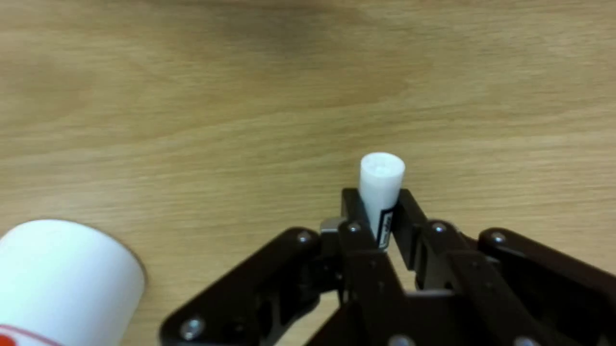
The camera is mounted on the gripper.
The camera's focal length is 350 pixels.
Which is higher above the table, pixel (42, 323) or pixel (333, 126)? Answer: pixel (42, 323)
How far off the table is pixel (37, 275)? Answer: 1.7 inches
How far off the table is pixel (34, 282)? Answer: 1.8 inches
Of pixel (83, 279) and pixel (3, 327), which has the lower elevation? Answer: pixel (83, 279)
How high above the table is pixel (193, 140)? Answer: 0.0 inches
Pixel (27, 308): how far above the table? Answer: 2.4 inches
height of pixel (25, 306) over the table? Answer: 2.4 inches
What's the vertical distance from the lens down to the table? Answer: 6.3 inches
